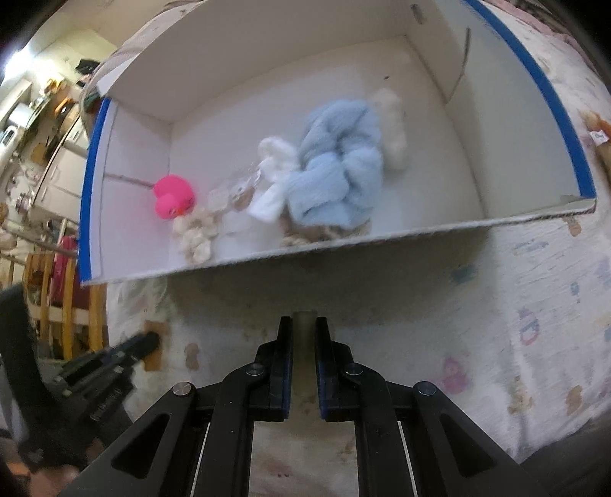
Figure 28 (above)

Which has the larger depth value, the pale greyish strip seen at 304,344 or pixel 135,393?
pixel 135,393
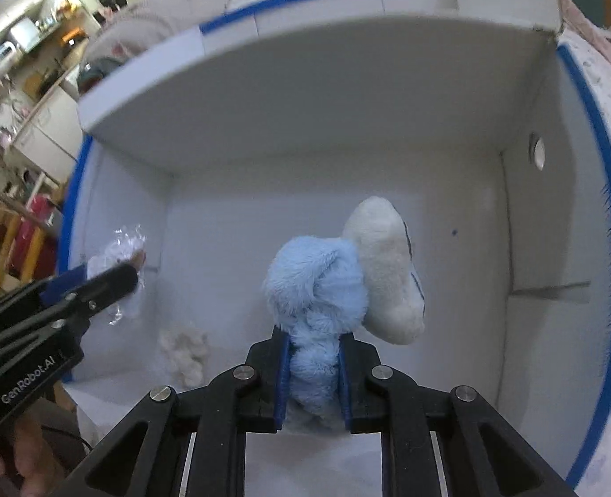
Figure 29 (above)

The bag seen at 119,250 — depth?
5.6 in
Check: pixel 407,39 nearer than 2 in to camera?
no
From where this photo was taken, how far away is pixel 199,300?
9.2 in
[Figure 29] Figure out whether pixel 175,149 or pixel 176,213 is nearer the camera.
pixel 175,149
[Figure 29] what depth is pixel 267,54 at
4.4 in
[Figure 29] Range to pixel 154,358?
9.7 in
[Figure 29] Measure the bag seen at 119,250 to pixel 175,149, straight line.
4.5 in
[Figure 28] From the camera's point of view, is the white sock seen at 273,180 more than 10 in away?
no
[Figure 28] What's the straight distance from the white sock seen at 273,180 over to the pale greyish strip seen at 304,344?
4.3 in
